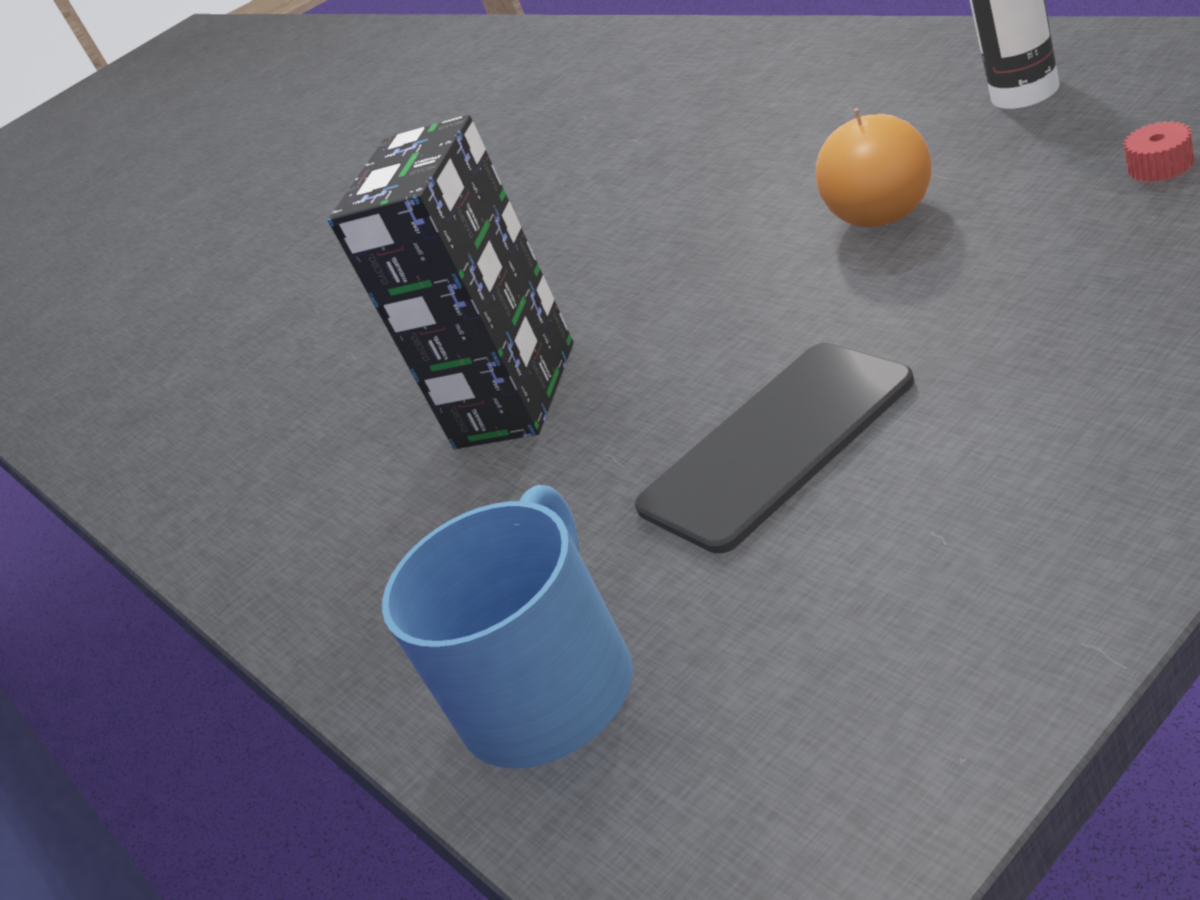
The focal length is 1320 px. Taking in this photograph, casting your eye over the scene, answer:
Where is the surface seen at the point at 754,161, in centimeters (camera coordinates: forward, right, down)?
(96.8, 11.4, -21.2)

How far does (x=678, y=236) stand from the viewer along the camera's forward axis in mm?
920

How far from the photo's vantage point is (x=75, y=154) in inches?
67.80

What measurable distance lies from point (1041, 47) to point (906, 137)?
0.483 ft

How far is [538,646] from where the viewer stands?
54.5cm

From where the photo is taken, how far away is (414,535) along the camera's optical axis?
752mm

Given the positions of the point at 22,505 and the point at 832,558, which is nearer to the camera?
the point at 832,558

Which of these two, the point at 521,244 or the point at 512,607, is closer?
the point at 512,607

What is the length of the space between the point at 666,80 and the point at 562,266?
29.7 cm

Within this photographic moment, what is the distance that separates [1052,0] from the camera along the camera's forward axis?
8.374ft

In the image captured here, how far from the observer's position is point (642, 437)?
2.444 feet

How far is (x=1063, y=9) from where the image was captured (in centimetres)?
250.3

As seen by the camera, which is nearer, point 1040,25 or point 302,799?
point 1040,25

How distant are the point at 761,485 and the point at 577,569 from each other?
13.7 cm

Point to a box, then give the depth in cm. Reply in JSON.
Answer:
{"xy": [455, 282], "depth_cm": 72.6}

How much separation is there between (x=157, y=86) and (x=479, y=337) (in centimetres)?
131.5

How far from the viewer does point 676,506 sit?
67.1 cm

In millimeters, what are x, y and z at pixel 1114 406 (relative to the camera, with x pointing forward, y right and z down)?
(622, 243, -21)

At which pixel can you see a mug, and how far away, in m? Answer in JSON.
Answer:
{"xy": [524, 660], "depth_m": 0.545}
